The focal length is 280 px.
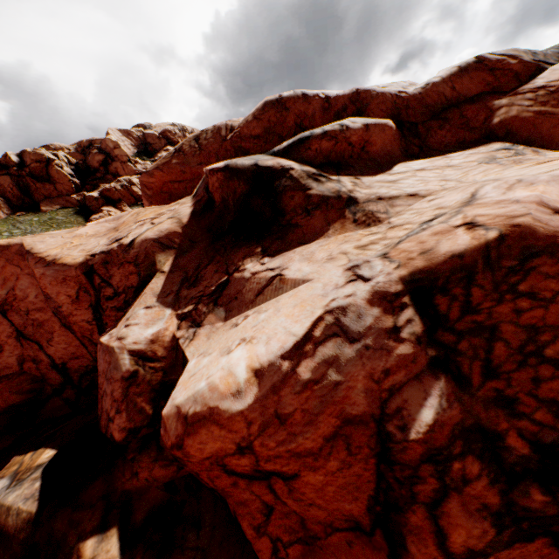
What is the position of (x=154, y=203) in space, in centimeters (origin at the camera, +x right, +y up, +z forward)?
(-1157, 697, 2580)

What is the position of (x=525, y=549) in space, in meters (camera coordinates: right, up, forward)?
(4.57, -5.02, 5.19)

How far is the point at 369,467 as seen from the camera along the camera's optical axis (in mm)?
5762

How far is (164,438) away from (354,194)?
10875 millimetres

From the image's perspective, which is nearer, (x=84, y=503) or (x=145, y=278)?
(x=84, y=503)

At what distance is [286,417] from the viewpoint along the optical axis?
5875mm

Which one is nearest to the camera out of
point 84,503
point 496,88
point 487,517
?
point 487,517

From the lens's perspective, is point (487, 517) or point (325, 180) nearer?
point (487, 517)

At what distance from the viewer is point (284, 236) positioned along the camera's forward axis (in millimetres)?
12258

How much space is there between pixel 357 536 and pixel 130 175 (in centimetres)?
7819

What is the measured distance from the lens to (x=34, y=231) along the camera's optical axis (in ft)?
158

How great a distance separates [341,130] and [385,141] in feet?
8.26

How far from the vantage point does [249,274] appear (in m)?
11.1

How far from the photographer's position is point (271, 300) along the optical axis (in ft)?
32.1

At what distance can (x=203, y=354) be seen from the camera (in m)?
9.17

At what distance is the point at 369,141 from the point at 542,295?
12455 millimetres

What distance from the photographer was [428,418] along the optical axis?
537cm

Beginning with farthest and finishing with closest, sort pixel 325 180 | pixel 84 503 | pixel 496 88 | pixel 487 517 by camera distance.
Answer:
1. pixel 496 88
2. pixel 325 180
3. pixel 84 503
4. pixel 487 517

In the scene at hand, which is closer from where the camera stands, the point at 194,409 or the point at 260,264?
the point at 194,409

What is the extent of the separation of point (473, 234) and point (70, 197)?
230 ft

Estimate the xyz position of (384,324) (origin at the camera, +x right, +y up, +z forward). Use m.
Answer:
(2.43, -1.04, 6.45)

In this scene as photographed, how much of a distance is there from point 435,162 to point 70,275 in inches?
775

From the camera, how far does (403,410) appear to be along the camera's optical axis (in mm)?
5727
